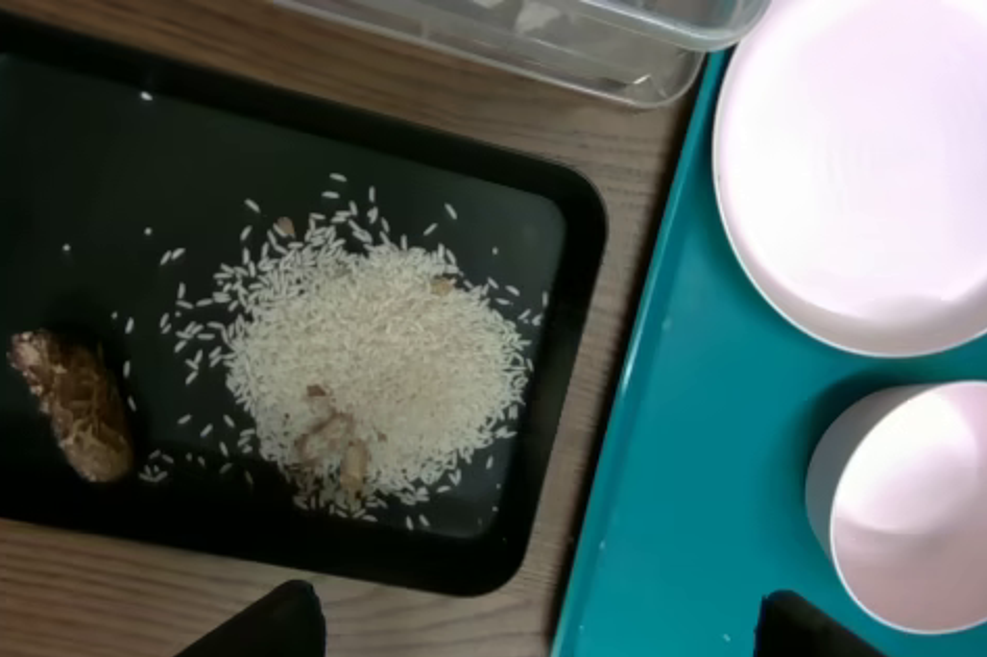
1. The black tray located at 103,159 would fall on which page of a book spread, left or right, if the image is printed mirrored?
right
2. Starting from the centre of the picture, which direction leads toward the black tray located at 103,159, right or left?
left
